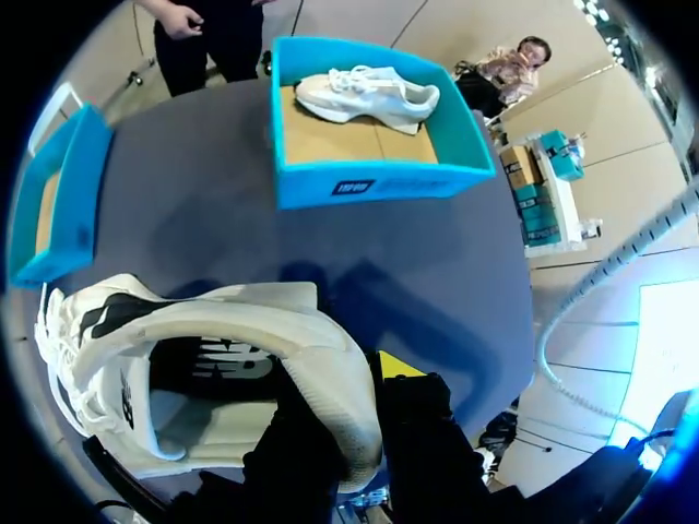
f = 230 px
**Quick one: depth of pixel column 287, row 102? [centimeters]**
35.3

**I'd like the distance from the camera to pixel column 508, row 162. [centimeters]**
121.9

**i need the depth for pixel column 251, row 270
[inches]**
12.7

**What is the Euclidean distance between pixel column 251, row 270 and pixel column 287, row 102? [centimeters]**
33.7

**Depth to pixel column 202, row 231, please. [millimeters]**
295

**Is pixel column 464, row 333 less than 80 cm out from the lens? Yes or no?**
Yes

